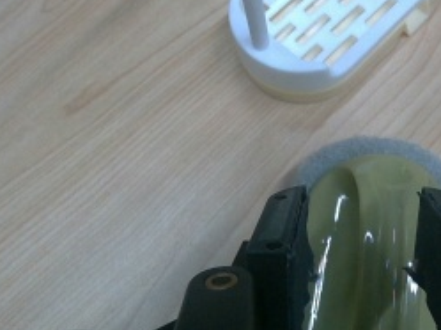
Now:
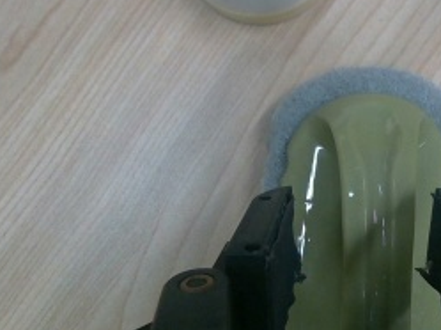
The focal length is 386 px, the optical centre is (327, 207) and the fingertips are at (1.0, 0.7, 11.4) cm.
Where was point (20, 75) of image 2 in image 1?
[82, 118]
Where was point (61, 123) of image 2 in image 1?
[106, 160]
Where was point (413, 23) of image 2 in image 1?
[421, 114]
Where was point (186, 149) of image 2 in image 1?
[213, 195]
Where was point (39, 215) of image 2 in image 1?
[61, 239]
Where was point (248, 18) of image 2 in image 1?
[285, 95]
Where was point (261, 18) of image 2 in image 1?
[295, 96]
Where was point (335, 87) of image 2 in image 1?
[356, 150]
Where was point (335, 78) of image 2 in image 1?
[356, 143]
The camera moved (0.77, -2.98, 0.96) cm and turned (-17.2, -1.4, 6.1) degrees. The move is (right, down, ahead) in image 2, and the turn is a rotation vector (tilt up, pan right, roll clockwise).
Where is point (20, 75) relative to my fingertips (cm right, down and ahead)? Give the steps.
Match in image 1: (82, 118)
Lens distortion: small
Corrected for the turn = (82, 118) rotated by (17.2, 1.4, -6.1) degrees = (53, 16)
Disparity in y = 16 - 75 = -59 px
Pixels from centre = 16 - 207 = -191 px
Depth = (focal length * move down - pixels from centre * move ahead) / disparity = (386 * (-2.98) - (-191) * 0.96) / (-59) = (-1150.28 - (-183.36)) / (-59) = -966.92 / (-59) = 16.4 cm
Right of the camera: about -13.2 cm
Down from the camera: about -5.7 cm
Offset = (right, down, depth) - fingertips = (-13.2, -5.7, 16.4) - (1.0, 0.7, 11.4) = (-14.2, -6.4, 5.0) cm
If I closed now, would that point be between the fingertips? no
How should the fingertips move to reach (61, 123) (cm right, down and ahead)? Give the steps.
Match in image 1: (106, 160)
Lens distortion: small
Corrected for the turn = (106, 160) rotated by (17.2, 1.4, -6.1) degrees = (92, 62)
Disparity in y = 62 - 123 = -61 px
Pixels from centre = 62 - 207 = -145 px
Depth = (focal length * move down - pixels from centre * move ahead) / disparity = (386 * (-2.98) - (-145) * 0.96) / (-61) = (-1150.28 - (-139.2)) / (-61) = -1011.08 / (-61) = 16.6 cm
Right of the camera: about -11.6 cm
Down from the camera: about -3.7 cm
Offset = (right, down, depth) - fingertips = (-11.6, -3.7, 16.6) - (1.0, 0.7, 11.4) = (-12.6, -4.4, 5.2) cm
If I closed now, would that point be between the fingertips? no
